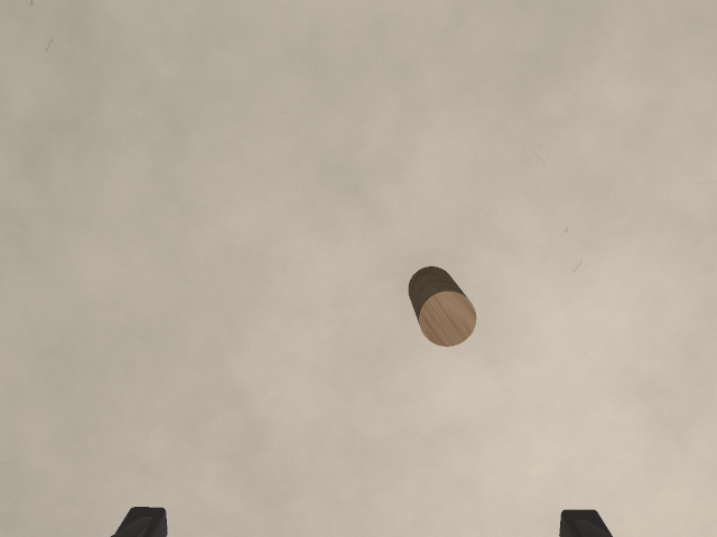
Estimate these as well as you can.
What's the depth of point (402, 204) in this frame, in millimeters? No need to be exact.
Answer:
304 mm
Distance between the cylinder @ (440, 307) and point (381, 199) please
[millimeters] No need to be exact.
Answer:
77 mm
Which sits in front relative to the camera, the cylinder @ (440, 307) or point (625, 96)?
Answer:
The cylinder @ (440, 307)
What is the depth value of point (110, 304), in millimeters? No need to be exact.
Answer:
314 mm
